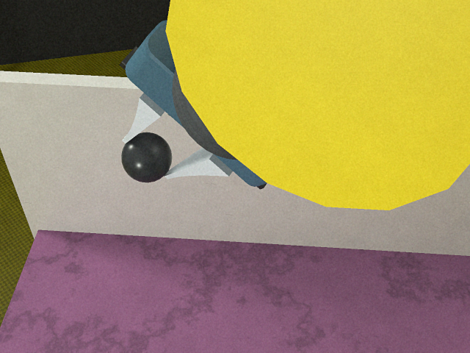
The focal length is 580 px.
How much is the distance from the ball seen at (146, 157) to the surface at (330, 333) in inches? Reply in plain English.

I get 15.5in.

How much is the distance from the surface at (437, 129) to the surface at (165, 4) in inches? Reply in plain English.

I get 92.5in.

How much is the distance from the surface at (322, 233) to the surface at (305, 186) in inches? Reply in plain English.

I get 23.5in.

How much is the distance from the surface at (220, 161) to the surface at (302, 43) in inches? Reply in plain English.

I get 7.9in.

